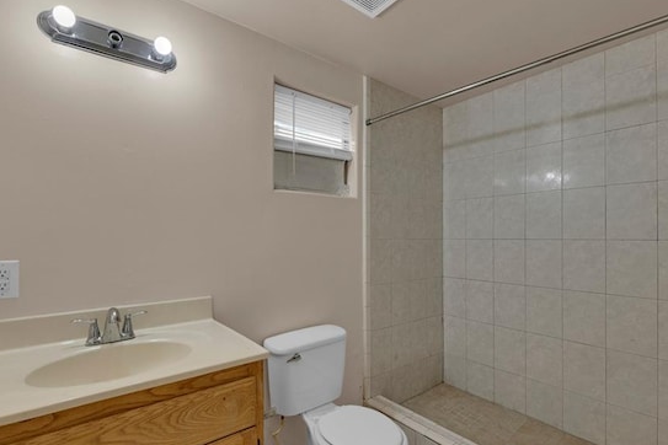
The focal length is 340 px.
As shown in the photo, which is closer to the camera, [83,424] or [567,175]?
[83,424]

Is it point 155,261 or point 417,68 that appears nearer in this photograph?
point 155,261

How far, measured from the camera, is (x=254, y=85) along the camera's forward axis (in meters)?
1.69

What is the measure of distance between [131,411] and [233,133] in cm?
118

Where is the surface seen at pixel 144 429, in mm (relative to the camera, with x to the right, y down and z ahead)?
(-517, 567, 898)

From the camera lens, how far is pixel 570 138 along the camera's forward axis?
2.03 metres

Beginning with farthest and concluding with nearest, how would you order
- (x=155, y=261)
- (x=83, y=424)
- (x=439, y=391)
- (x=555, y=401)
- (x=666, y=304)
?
(x=439, y=391), (x=555, y=401), (x=666, y=304), (x=155, y=261), (x=83, y=424)

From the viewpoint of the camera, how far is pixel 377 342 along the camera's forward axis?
2.17 meters

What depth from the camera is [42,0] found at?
1215mm

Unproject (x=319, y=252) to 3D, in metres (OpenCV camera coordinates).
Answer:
(-0.08, 0.18, 1.92)

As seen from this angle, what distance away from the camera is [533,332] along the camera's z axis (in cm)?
213

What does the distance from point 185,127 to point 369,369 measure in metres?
1.74

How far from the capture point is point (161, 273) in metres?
1.40

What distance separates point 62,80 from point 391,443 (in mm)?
1853

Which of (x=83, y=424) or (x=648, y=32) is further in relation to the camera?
(x=648, y=32)

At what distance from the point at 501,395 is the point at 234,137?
2.36m

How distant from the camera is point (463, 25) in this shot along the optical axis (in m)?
1.69

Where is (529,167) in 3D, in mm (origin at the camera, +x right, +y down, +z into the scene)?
(1272, -352, 2196)

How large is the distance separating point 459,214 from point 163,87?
208 centimetres

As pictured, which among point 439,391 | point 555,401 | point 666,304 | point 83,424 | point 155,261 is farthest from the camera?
point 439,391

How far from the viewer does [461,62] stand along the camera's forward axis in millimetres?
2040

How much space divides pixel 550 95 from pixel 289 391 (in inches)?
90.7

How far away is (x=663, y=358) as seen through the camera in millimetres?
1658
